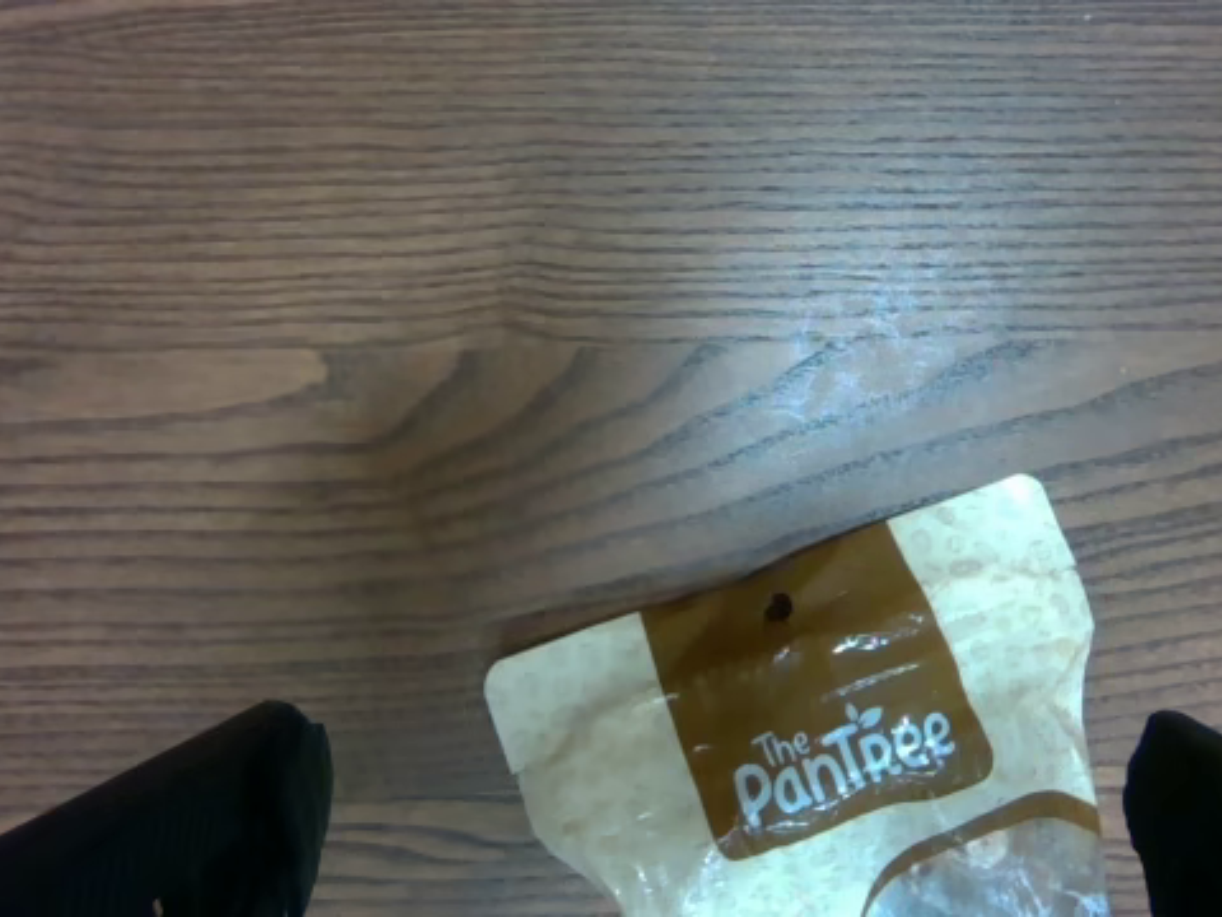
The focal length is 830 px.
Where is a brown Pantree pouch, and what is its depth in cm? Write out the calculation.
Position in the image: (795, 747)
Opposite edges: (565, 860), (1079, 688)
Apparent span = √((1079 - 565)² + (860 - 688)²) = 542 px
True span ≈ 13.9 cm
Distance = focal length · true span / apparent span = 830 · 13.9 / 542 = 21.3 cm
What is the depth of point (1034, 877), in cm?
20.1
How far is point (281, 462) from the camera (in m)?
0.22
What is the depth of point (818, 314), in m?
0.22
